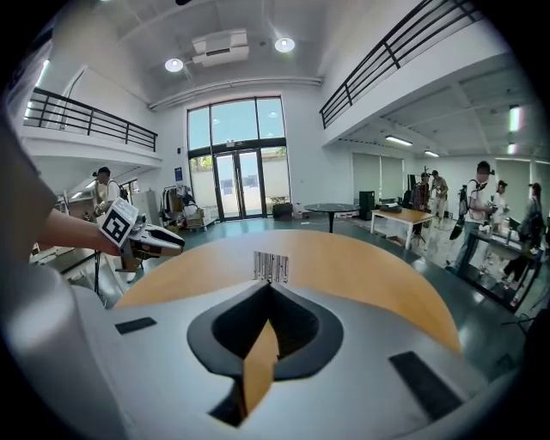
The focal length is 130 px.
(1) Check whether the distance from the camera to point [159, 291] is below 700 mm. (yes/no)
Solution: yes
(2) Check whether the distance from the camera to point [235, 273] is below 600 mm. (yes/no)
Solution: yes
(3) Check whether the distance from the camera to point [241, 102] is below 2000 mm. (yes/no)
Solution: no
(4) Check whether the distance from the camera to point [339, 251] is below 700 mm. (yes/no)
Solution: yes
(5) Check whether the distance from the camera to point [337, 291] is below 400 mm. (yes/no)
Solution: yes
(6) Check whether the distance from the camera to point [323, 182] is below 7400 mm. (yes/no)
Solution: yes
